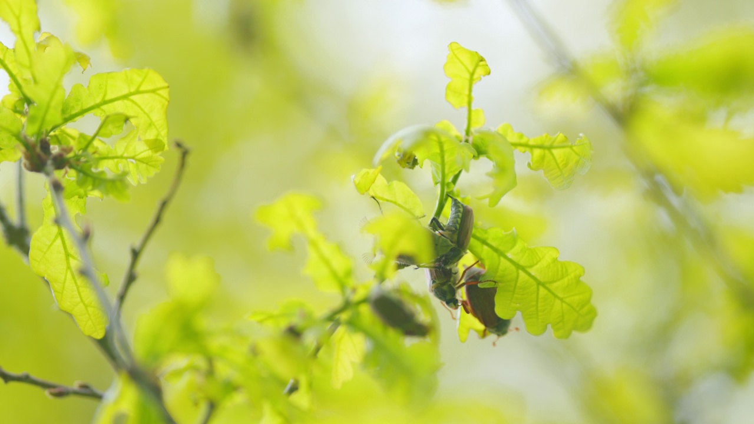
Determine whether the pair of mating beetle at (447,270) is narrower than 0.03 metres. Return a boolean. True
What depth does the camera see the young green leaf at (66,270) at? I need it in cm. It's 23.8 centimetres away.
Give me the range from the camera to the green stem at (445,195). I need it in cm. 23.4 centimetres from the camera.
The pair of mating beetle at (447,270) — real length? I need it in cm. It measures roughly 4.1 centimetres.
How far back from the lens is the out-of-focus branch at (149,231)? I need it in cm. Depth: 25.4 centimetres.
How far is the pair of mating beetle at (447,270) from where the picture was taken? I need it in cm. It's 23.2 centimetres away.
